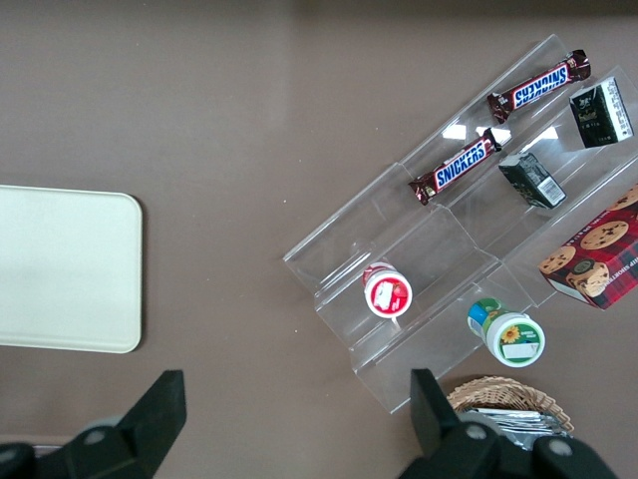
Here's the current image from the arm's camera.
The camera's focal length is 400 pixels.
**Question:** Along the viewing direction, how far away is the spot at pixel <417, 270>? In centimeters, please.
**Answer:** 60.7 cm.

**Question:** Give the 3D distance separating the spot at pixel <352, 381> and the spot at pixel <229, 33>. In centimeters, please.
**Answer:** 56.2 cm.

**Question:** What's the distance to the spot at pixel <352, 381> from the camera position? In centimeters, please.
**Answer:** 63.6 cm.

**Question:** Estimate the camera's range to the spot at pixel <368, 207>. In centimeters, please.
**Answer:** 60.0 cm.

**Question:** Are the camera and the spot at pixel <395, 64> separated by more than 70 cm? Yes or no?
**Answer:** No.

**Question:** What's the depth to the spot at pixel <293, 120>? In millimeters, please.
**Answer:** 590 mm.

